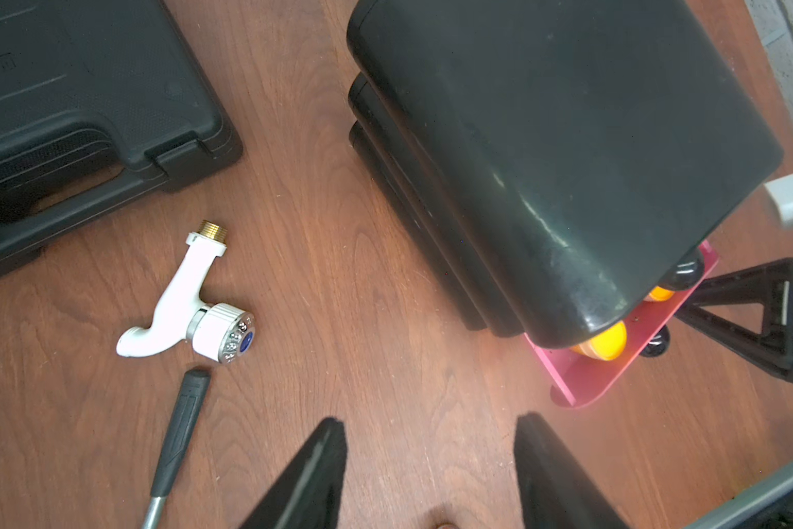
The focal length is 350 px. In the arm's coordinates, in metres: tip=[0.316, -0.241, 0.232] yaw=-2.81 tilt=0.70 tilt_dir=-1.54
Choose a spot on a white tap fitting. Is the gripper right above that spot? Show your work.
White tap fitting: pixel (216, 327)
Where the gripper would land: (374, 339)
Error right in the picture ≈ -0.117 m
Error up in the picture ≈ 0.014 m
Picture right, in the arm's axes = (cos(yaw), sin(yaw)) = (cos(-2.81), sin(-2.81)) = (-0.946, -0.326)
Picture up, in the arm's axes = (-sin(yaw), cos(yaw)) = (0.326, -0.946)
Move = error right × picture right + error up × picture up = -0.117 × (-0.946, -0.326) + 0.014 × (0.326, -0.946) = (0.115, 0.025) m
Target = tip + move = (0.316, -0.241) + (0.115, 0.025) = (0.431, -0.216) m
Distance to move = √(0.115² + 0.025²) = 0.118 m
Lined up (within 0.02 m)? 0.118 ≥ 0.02, so no
